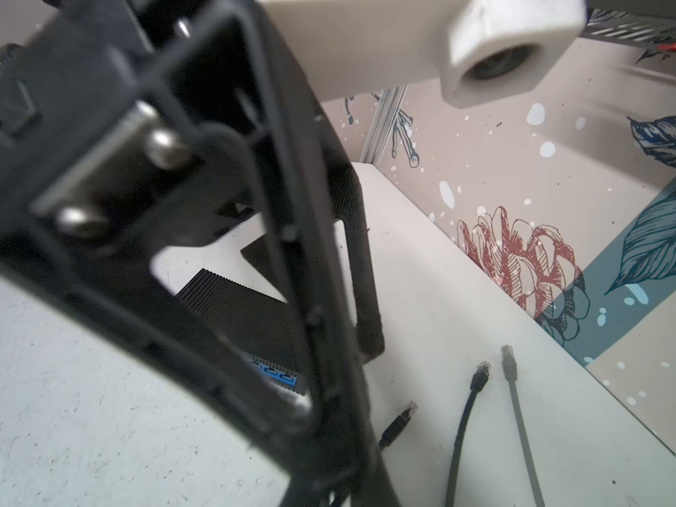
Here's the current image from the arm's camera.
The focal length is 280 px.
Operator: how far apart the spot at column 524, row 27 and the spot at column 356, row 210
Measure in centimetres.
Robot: I get 7.8 cm.
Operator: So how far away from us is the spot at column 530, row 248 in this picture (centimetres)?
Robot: 49.5 cm.
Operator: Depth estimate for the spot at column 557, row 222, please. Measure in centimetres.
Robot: Its depth is about 46.0 cm.
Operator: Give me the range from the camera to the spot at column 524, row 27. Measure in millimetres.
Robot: I'd estimate 70 mm.
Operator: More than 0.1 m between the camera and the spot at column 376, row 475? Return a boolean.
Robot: false
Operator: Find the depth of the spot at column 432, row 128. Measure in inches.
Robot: The spot at column 432, row 128 sits about 26.0 in away.
